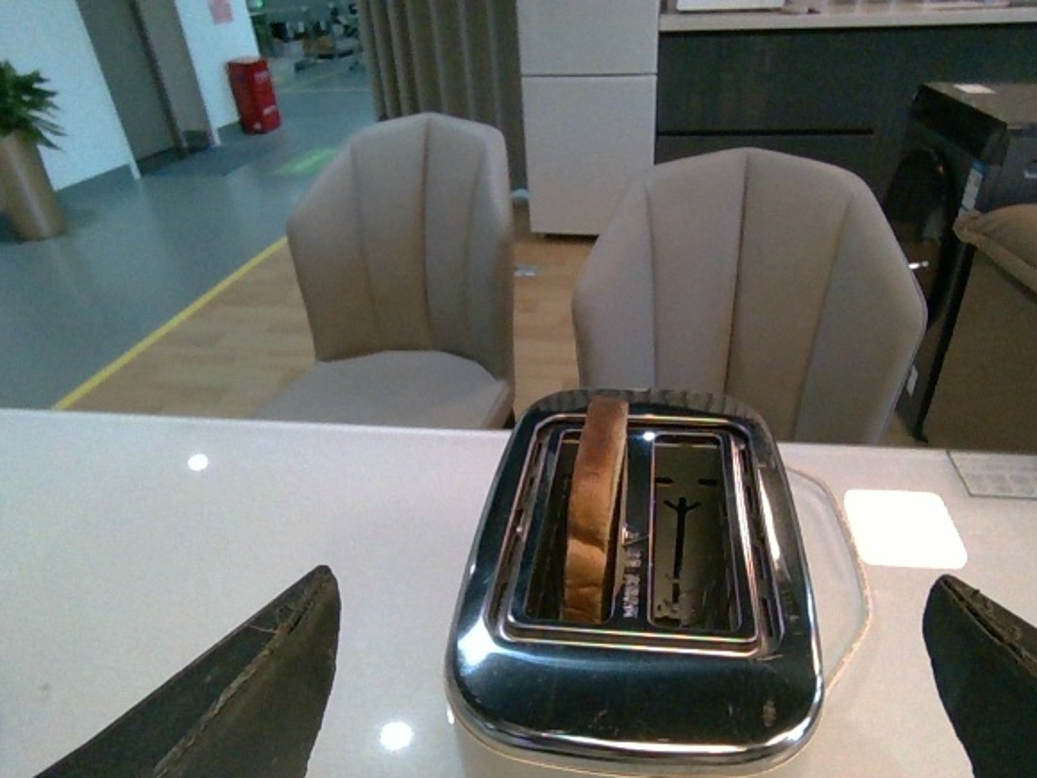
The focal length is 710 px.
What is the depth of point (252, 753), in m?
0.077
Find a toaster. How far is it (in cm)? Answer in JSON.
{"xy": [635, 718], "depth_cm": 25.3}
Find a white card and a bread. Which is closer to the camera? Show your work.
White card: pixel (903, 526), depth ~ 61.6 cm
Bread: pixel (594, 510), depth ~ 31.9 cm
Comparison: 31.9 < 61.6
Closer: bread
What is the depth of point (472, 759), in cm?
27.1
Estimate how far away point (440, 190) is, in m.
1.361
